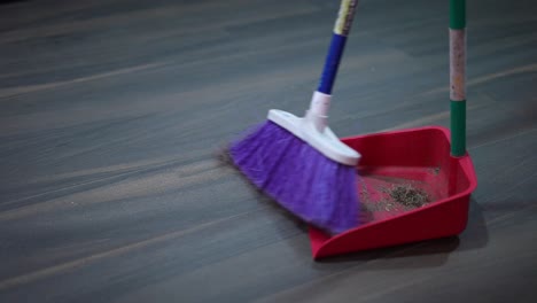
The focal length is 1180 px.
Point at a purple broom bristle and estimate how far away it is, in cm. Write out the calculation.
Pixel: (298, 177)
Edge pixels: (242, 139), (357, 218)
Size in the image = sqrt((357 - 242)^2 + (218 - 139)^2) = 140 px
Actual size ≈ 25.9 cm
Depth = focal length * actual size / size in the image = 1180 * 25.9 / 140 = 218.3 cm
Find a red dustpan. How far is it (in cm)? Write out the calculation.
Pixel: (398, 172)
Edge pixels: (313, 256), (467, 154)
Size in the image = sqrt((467 - 313)^2 + (256 - 154)^2) = 185 px
Actual size ≈ 35.4 cm
Depth = focal length * actual size / size in the image = 1180 * 35.4 / 185 = 225.8 cm
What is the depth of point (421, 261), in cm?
214.9
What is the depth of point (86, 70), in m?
2.93
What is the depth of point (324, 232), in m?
2.17
